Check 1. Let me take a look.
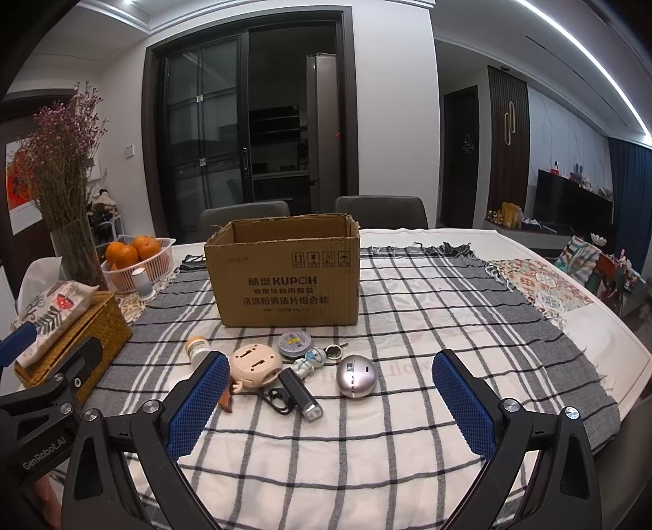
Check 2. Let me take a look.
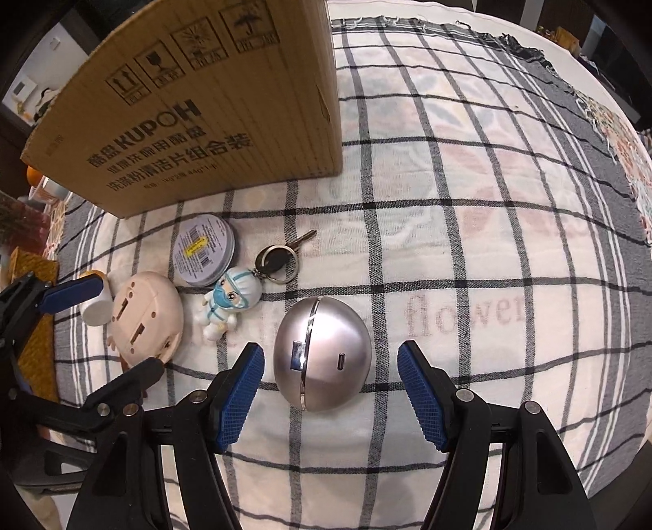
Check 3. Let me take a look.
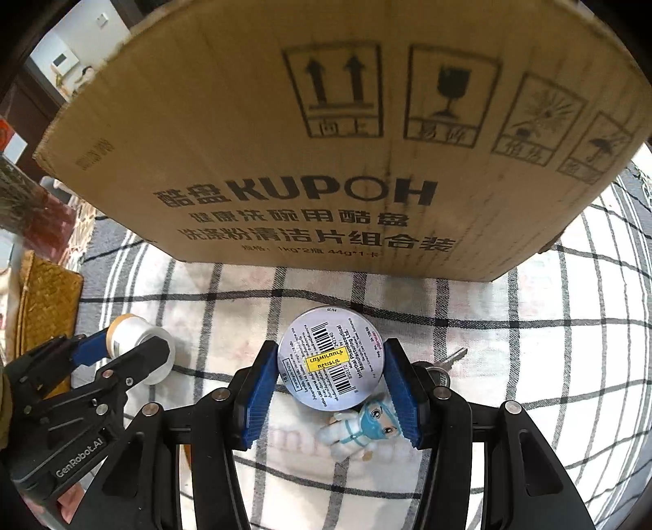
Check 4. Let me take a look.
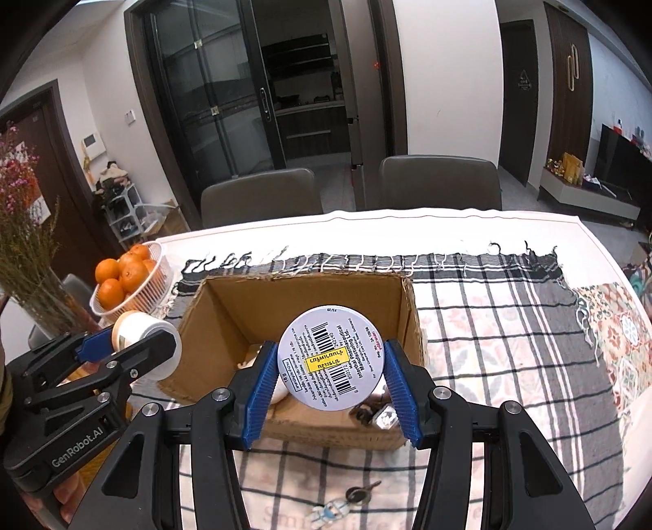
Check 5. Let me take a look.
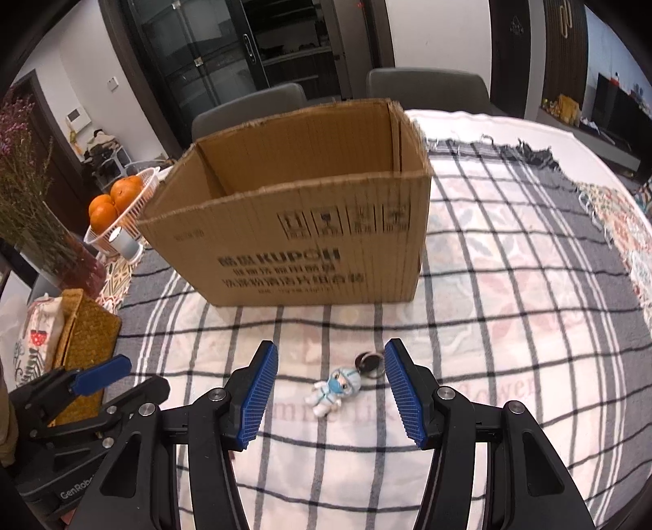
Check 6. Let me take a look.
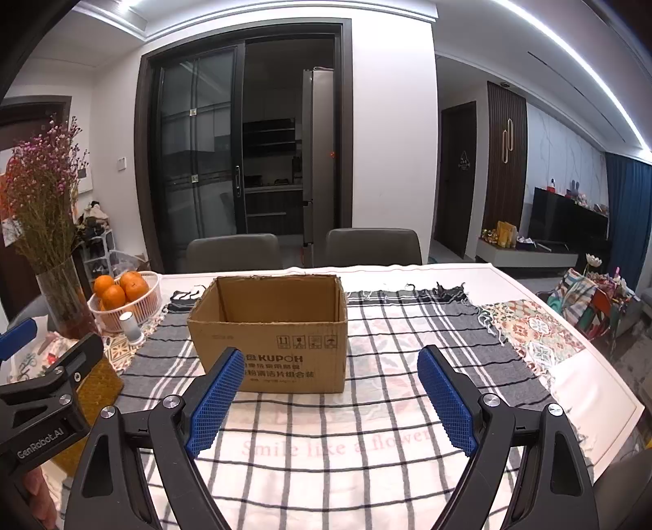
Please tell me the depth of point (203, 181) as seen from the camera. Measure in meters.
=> 1.502 m.
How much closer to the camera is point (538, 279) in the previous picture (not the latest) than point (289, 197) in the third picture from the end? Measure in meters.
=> 0.411 m.
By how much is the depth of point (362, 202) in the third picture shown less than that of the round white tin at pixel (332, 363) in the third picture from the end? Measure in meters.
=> 0.026 m.
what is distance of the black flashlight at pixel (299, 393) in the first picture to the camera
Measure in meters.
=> 0.260 m.
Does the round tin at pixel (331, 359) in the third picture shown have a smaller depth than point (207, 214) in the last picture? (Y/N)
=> Y.
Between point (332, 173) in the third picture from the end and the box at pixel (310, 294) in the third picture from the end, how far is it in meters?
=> 2.670 m.
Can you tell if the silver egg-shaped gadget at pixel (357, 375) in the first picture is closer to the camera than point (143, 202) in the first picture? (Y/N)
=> Y.
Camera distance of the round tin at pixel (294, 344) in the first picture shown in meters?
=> 0.344 m.
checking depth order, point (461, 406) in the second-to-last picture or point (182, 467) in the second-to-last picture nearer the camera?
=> Point (461, 406) in the second-to-last picture.
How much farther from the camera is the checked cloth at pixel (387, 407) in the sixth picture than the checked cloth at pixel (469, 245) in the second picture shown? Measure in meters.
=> 0.211 m.
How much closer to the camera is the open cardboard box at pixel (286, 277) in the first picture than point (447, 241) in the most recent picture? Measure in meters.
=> 3.030 m.
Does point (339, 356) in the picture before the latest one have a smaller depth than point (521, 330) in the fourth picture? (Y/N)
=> Y.
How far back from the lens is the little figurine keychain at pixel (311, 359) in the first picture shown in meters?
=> 0.315 m.
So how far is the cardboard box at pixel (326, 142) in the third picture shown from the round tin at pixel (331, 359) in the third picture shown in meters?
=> 0.081 m.
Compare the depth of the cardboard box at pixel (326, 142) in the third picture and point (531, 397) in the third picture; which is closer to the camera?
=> The cardboard box at pixel (326, 142) in the third picture.
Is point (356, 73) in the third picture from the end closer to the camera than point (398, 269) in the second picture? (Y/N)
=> N.
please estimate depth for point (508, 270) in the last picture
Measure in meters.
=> 2.305 m.
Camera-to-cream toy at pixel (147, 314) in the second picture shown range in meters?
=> 0.132 m.
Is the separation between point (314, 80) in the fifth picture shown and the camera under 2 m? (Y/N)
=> N.
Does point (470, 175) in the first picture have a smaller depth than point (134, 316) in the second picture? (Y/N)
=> N.
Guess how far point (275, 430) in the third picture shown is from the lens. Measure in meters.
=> 0.133 m.
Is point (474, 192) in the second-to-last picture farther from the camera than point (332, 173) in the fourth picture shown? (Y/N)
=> N.
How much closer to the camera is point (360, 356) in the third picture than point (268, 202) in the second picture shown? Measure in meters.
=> 0.068 m.
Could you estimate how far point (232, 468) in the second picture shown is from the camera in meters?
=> 0.135 m.
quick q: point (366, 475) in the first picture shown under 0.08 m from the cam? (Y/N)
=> N.
